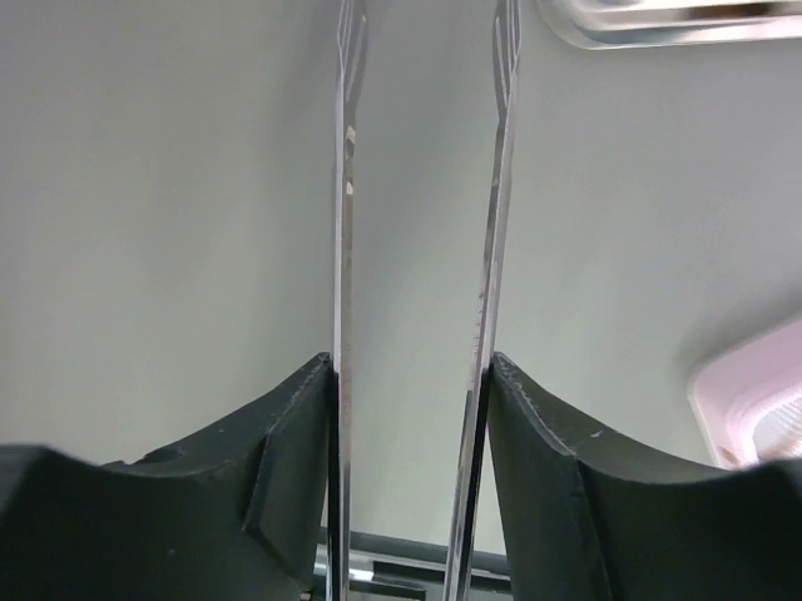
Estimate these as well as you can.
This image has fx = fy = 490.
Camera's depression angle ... 69°
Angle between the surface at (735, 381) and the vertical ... 1°
